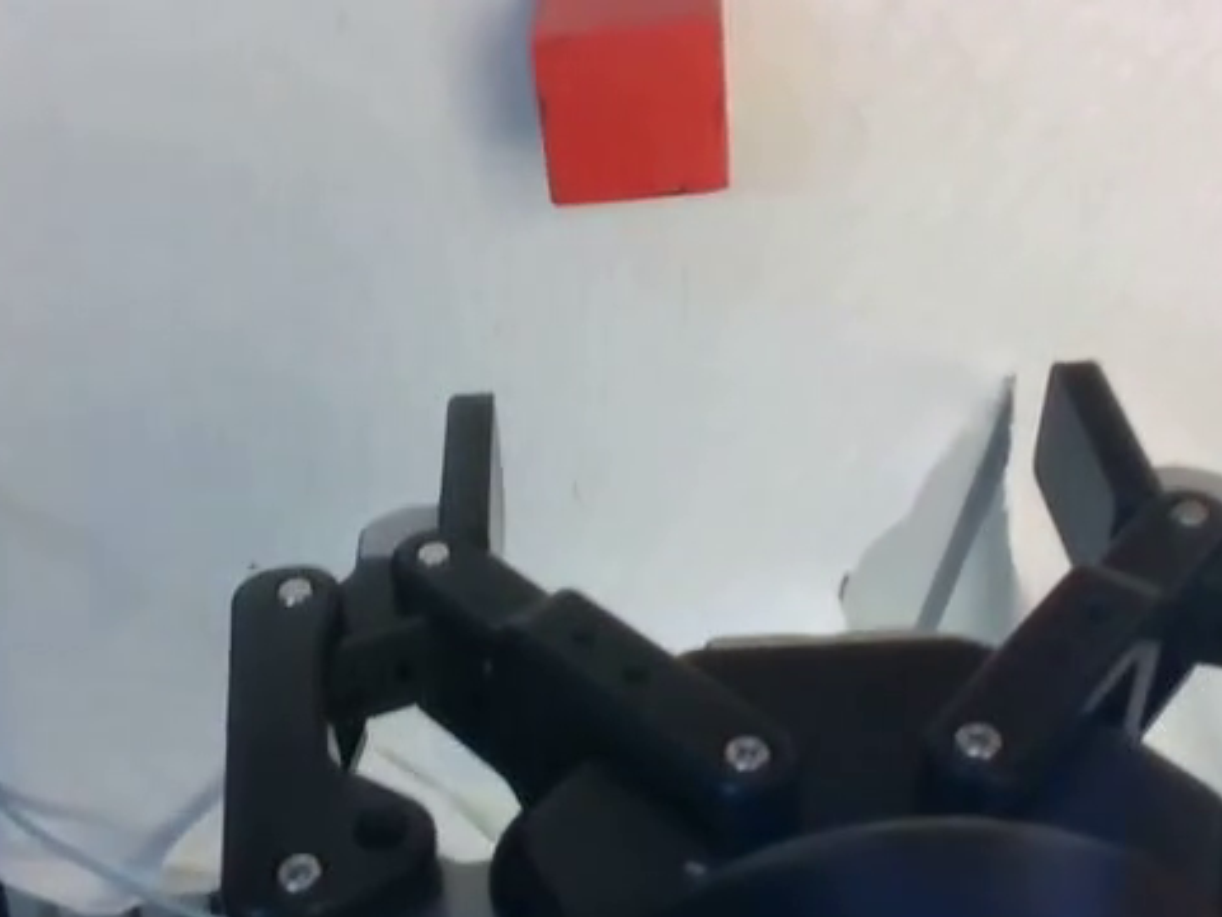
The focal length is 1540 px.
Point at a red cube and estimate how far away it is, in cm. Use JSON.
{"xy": [631, 100], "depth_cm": 40.5}
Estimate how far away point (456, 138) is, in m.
0.474
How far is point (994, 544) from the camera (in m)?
0.550
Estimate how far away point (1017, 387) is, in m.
0.517
